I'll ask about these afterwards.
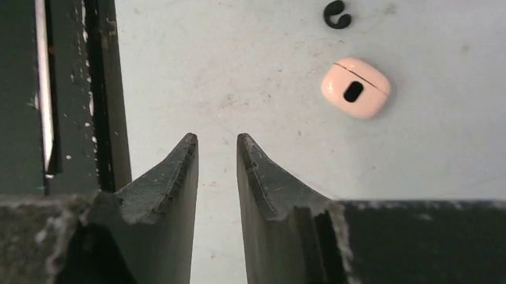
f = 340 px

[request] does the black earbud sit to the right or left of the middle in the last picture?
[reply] right
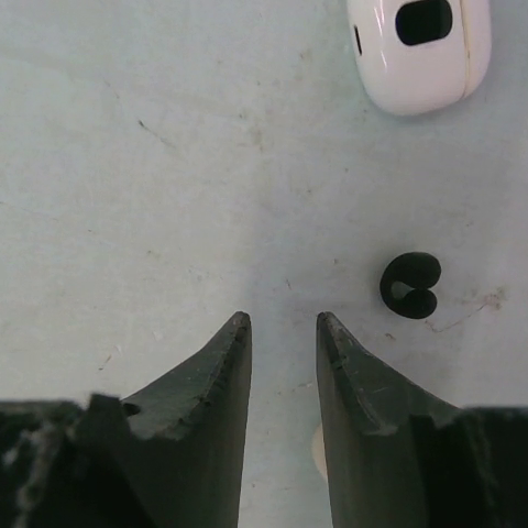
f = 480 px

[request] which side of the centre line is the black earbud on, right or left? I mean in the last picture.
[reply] right
